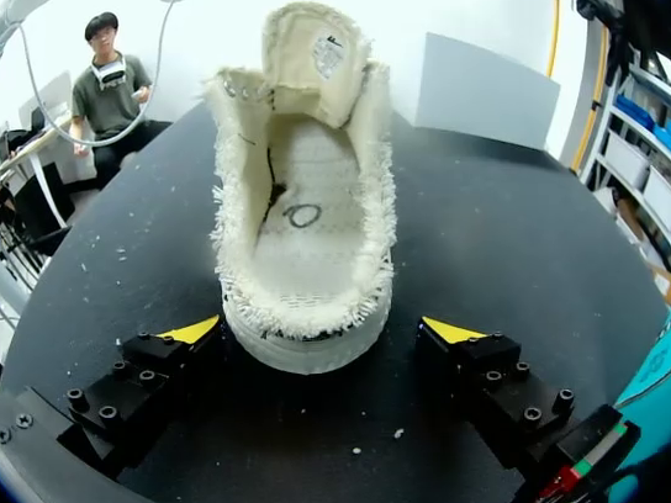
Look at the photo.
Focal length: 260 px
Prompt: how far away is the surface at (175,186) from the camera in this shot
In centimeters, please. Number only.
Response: 19.5

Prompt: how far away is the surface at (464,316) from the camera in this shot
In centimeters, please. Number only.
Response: 12.4

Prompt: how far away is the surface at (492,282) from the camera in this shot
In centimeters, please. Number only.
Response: 13.9

